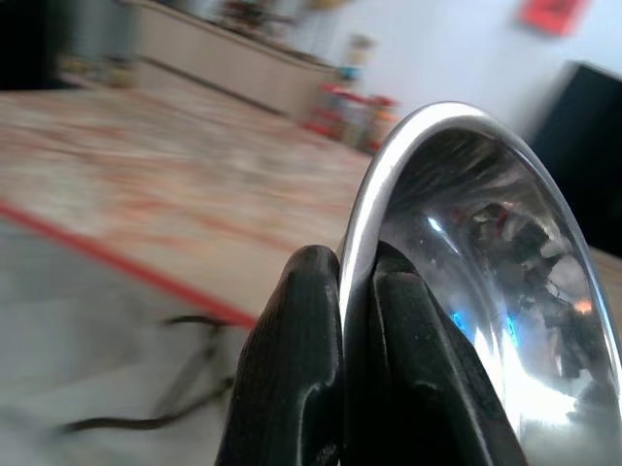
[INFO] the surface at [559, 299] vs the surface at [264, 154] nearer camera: the surface at [559, 299]
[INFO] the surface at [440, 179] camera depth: 14.3 cm
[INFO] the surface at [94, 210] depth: 37.8 cm
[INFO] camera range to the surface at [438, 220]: 16.0 cm
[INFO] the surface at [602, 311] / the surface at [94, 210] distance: 39.7 cm
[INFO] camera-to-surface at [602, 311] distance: 17.0 cm
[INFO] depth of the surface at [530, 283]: 17.6 cm
